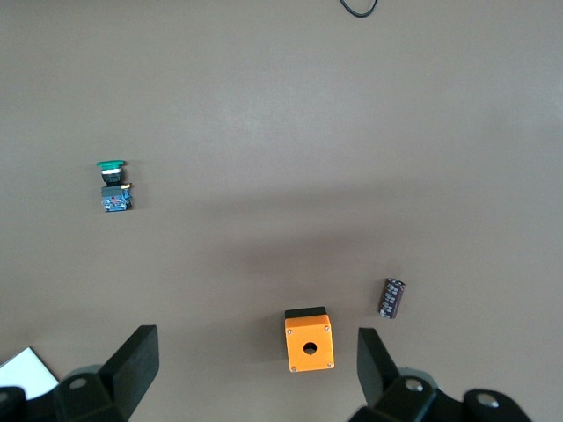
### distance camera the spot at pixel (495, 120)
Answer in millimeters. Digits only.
542

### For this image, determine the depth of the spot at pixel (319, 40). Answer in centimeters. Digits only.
51.6

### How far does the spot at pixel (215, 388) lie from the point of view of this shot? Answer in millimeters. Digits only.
621

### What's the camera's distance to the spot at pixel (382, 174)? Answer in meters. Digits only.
0.555

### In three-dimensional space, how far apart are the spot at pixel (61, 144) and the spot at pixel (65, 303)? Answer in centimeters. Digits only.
27.3

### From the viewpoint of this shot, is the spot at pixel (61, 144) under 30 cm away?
nope

